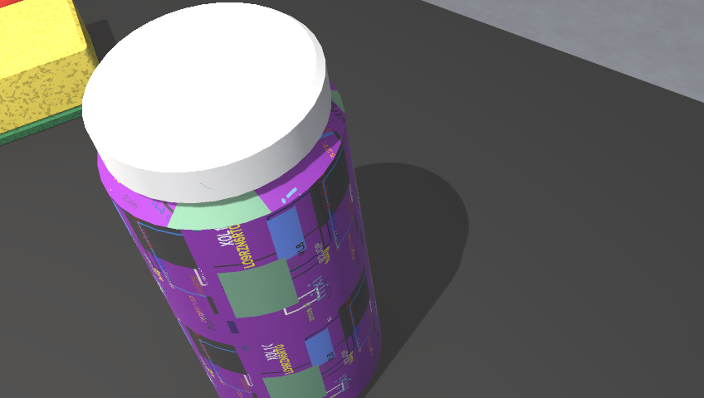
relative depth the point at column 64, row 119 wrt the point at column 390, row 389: 11 centimeters
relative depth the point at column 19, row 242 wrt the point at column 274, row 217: 16 centimeters
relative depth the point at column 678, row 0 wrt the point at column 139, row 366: 144 centimeters
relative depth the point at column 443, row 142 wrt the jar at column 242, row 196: 18 centimeters
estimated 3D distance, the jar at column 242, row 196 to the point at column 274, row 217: 1 centimeter
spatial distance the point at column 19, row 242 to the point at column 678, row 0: 172 centimeters
